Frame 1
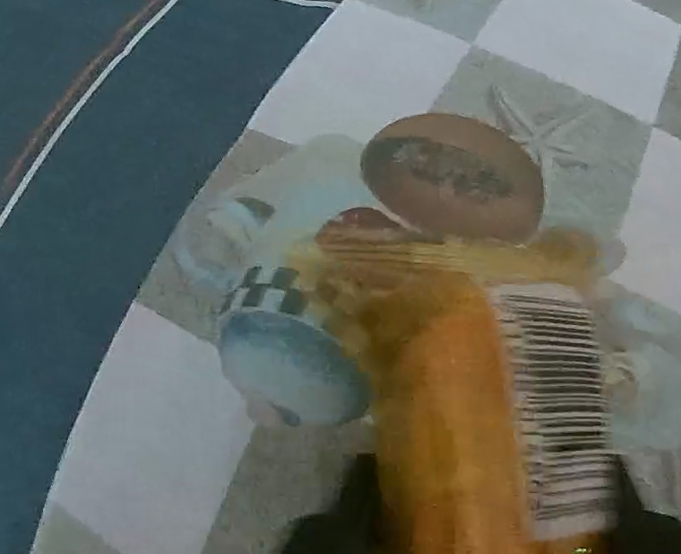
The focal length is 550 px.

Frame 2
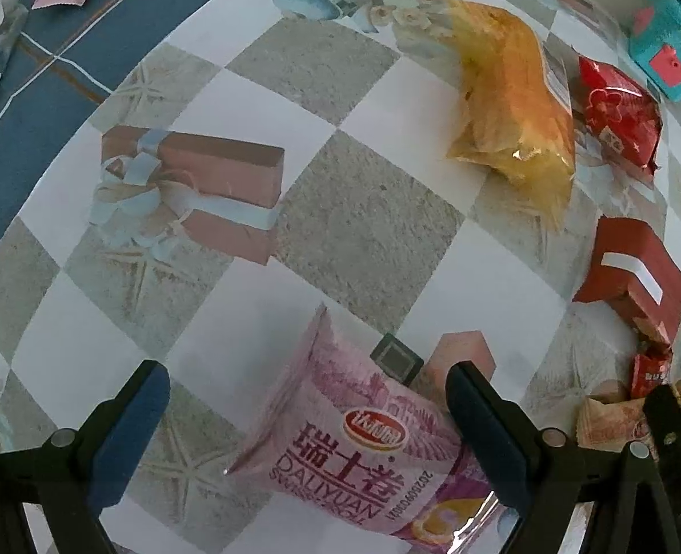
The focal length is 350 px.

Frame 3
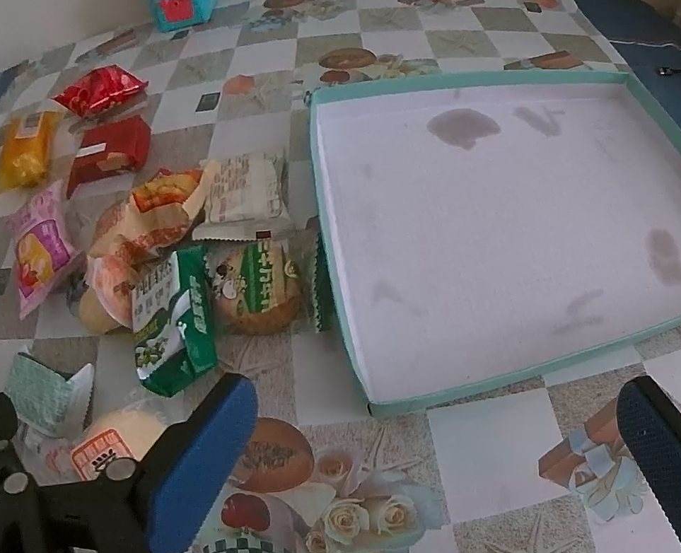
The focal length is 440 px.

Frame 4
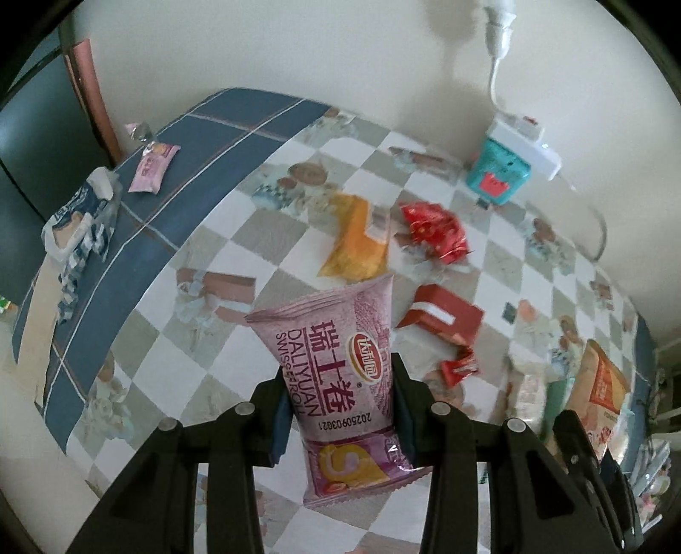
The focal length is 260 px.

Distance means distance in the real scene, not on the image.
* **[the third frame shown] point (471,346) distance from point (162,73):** 39.3 cm.
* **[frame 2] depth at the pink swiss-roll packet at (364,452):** 9.0 cm.
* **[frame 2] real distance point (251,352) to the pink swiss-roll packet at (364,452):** 5.6 cm.
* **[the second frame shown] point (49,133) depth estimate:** 12.7 cm.
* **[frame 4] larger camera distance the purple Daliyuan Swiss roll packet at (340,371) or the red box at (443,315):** The red box.
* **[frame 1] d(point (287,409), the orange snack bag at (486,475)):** 6.1 cm.
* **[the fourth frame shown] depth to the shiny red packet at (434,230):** 26.0 cm.
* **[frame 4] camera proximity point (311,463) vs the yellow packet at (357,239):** Point (311,463).
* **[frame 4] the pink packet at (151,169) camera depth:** 25.7 cm.
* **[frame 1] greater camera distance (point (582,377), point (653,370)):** Point (653,370).
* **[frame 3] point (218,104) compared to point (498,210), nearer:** Point (498,210).
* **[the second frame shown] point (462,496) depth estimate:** 8.8 cm.
